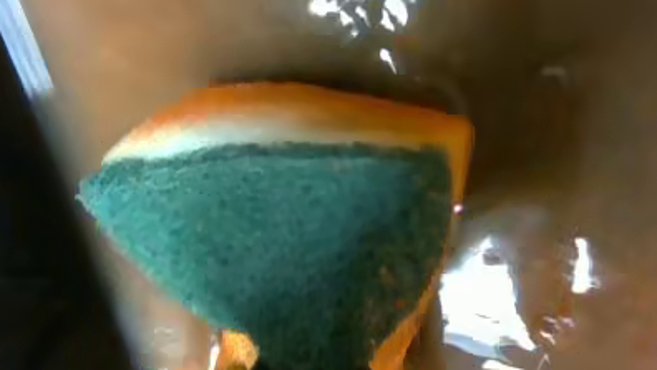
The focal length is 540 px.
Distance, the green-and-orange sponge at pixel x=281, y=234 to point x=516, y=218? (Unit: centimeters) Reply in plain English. The green-and-orange sponge at pixel x=281, y=234 and point x=516, y=218 are 5.8cm apart.
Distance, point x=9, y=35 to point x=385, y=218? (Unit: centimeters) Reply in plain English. Point x=9, y=35 and point x=385, y=218 are 9.0cm apart.
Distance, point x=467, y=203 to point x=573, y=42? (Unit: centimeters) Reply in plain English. Point x=467, y=203 and point x=573, y=42 are 3.7cm apart.
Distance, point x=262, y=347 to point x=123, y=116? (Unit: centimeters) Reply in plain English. Point x=262, y=347 and point x=123, y=116 are 6.7cm apart.
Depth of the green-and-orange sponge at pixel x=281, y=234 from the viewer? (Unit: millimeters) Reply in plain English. Along the camera's viewing axis, the green-and-orange sponge at pixel x=281, y=234 is 78mm out.
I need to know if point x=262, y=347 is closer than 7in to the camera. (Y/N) Y.
